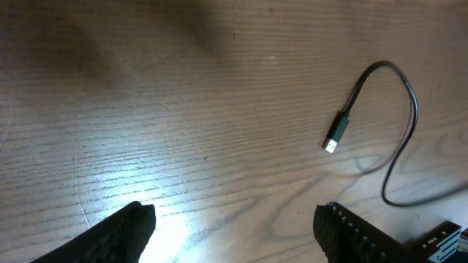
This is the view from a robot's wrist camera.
Q: Forward distance along the gripper's axis, fingertips to the black USB plug at pixel (340, 123)? Use a full sentence.
A: Depth-wise, along the approach, the black USB plug at pixel (340, 123) lies in front of the fingers by 15.7 centimetres.
Q: From the wrist camera, does the black USB plug at pixel (340, 123) show up left or right of the gripper? Use a full sentence.
A: The lateral correction needed for the black USB plug at pixel (340, 123) is to the right.
